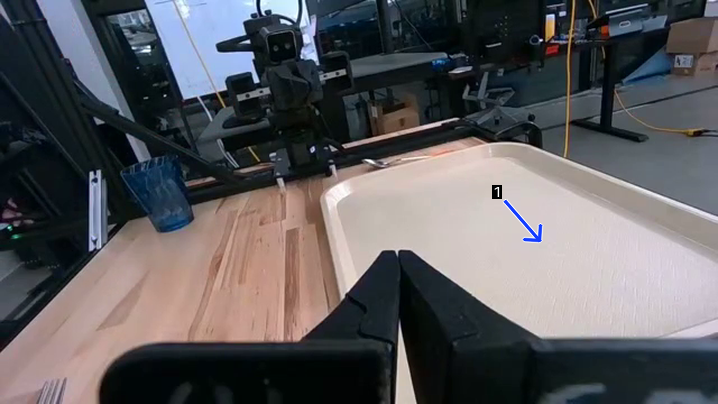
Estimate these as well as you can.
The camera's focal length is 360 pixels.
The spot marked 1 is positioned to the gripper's right.
